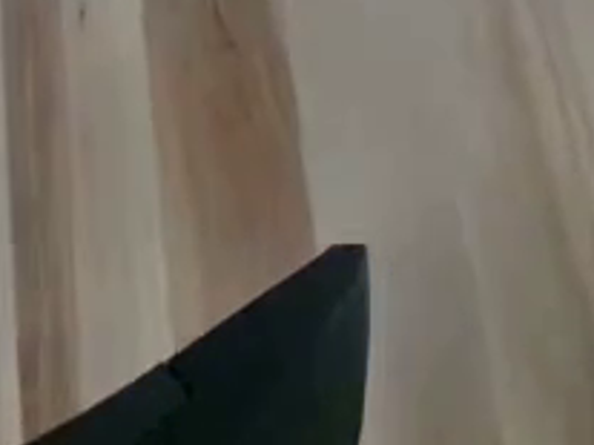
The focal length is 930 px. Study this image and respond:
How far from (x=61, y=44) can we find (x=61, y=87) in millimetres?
14

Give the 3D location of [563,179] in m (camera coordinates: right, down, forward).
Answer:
(0.080, -0.013, 0.271)

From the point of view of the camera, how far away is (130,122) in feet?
0.966

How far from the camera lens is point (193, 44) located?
296mm

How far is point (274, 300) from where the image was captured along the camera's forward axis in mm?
93

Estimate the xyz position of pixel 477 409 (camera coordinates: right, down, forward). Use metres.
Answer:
(0.052, 0.052, 0.265)

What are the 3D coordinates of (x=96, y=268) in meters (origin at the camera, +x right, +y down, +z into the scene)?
(-0.056, 0.012, 0.288)

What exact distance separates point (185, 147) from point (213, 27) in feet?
0.129

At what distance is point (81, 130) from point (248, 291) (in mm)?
72

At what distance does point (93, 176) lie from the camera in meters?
0.293

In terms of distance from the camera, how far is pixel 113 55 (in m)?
0.299

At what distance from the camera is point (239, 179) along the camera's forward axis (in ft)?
0.939

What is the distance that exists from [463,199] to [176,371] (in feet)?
0.674

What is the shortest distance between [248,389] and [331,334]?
0.62 inches

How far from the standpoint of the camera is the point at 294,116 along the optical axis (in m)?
0.287

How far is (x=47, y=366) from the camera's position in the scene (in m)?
0.286

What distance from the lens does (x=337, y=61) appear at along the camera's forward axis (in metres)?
0.288

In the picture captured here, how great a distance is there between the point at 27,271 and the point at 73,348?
0.088 ft
